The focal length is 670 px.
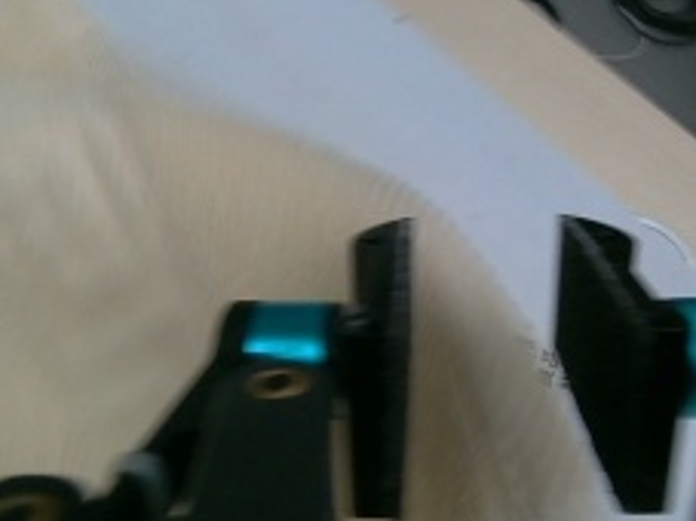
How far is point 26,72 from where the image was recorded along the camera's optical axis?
26.4 cm

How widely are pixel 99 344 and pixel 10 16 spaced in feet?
0.508

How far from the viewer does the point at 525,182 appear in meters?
0.259

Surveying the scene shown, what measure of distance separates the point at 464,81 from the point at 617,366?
22.0 centimetres

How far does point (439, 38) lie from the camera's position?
29.3cm

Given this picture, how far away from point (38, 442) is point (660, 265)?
0.715 feet

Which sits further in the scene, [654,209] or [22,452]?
[654,209]

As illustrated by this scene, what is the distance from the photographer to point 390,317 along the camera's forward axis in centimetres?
8.3

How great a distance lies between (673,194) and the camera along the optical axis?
0.262 m

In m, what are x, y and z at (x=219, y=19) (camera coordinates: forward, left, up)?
(0.291, 0.054, 0.103)

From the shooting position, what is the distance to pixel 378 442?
8.3 centimetres

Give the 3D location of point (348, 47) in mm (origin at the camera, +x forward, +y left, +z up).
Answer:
(286, -1, 91)

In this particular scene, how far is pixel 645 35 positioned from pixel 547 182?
3.758 feet

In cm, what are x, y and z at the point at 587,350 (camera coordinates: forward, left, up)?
(9.3, -3.4, -1.3)

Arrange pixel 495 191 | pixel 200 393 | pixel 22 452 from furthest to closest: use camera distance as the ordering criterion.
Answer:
pixel 495 191, pixel 22 452, pixel 200 393

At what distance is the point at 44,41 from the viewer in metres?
0.276

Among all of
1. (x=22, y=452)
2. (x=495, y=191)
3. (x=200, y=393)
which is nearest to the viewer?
(x=200, y=393)

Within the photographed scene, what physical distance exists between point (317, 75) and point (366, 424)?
0.218m

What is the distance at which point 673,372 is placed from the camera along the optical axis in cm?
7.5

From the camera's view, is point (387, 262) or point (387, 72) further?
point (387, 72)

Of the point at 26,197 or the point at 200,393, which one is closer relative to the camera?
the point at 200,393

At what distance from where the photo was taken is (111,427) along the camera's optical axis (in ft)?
0.653
